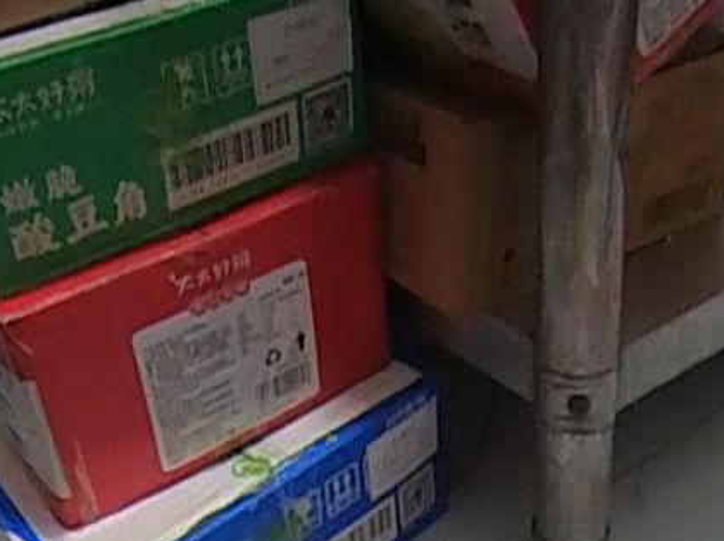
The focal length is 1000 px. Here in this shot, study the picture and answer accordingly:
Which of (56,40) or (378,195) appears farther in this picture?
(378,195)

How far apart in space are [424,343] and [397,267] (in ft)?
0.221

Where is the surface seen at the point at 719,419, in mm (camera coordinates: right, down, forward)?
(286, 119, 820)

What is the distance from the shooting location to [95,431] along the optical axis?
56.3 cm

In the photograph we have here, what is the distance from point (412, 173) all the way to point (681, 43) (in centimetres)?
19.1

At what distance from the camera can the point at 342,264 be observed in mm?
628

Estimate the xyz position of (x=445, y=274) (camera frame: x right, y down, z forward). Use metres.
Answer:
(0.053, 0.003, 0.640)

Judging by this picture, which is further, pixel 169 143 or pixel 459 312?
pixel 459 312

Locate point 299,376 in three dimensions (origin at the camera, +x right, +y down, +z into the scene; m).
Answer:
(-0.041, 0.069, 0.646)

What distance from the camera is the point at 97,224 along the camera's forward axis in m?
0.531

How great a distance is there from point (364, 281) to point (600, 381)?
161mm

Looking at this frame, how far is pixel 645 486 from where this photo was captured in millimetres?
772

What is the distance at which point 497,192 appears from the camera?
1.929ft

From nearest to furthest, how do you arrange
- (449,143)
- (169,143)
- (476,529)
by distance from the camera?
(169,143), (449,143), (476,529)

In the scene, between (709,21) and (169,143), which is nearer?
(169,143)

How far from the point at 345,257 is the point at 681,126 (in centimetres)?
25.7

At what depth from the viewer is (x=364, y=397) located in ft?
2.242

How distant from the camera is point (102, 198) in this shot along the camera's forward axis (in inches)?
20.49

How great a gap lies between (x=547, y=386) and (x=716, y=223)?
229mm

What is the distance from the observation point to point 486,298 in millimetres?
644

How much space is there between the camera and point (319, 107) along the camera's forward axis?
588 millimetres

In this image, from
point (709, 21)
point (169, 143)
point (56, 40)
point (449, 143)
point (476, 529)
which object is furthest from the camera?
point (476, 529)

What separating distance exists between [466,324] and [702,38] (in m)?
0.240
